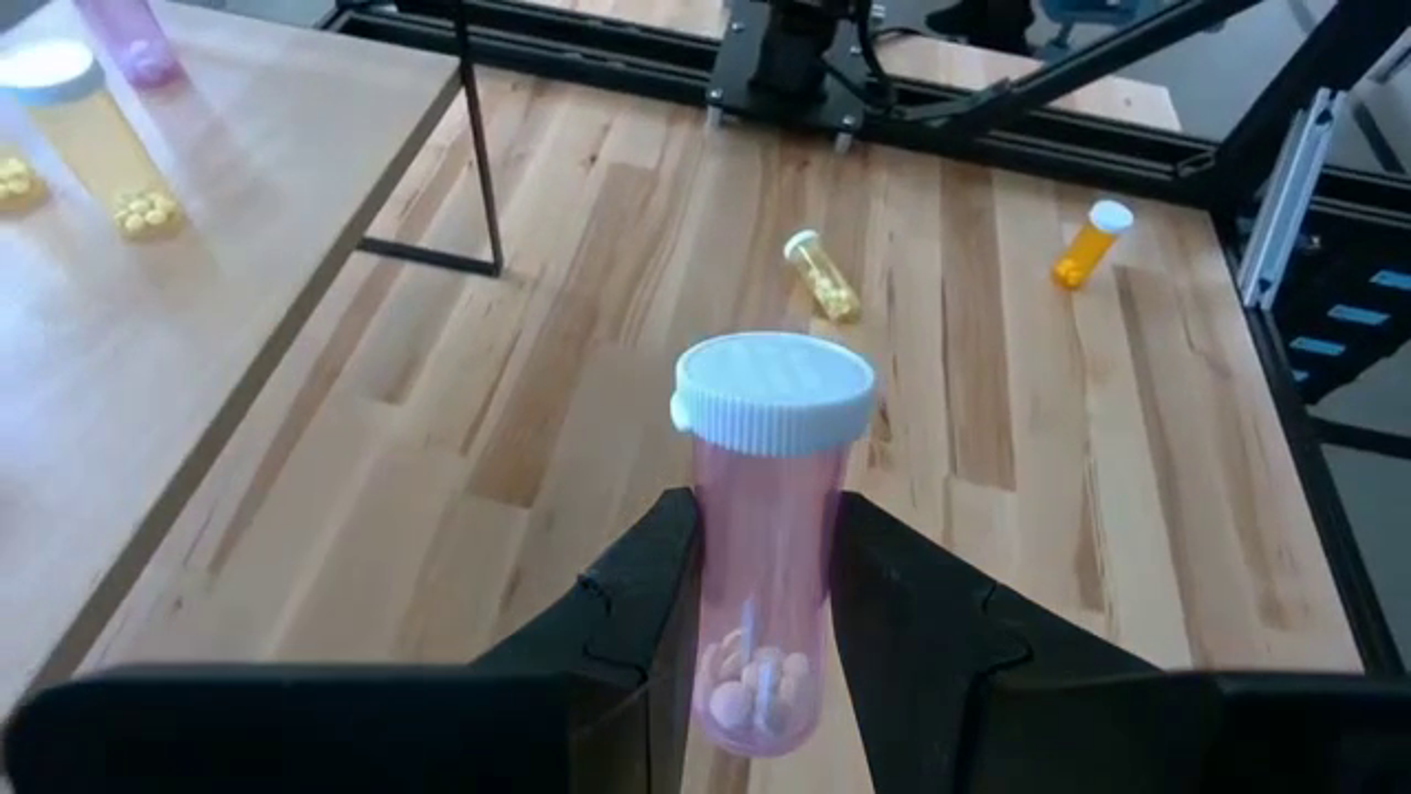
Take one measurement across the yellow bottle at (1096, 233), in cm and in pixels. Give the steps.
Physical size ≈ 6.3 cm
Edge pixels: (1059, 280), (1121, 203)
Size in the image = sqrt((1121 - 1059)^2 + (280 - 203)^2) = 99 px
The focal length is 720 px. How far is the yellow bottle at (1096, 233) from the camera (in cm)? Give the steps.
Depth = focal length * physical size / size in the image = 720 * 6.3 / 99 = 45.8 cm
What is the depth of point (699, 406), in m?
0.093
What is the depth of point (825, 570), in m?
0.101
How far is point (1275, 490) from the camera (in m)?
0.432
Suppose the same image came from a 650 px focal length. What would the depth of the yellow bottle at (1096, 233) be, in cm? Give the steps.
Depth = focal length * physical size / size in the image = 650 * 6.3 / 99 = 41.4 cm
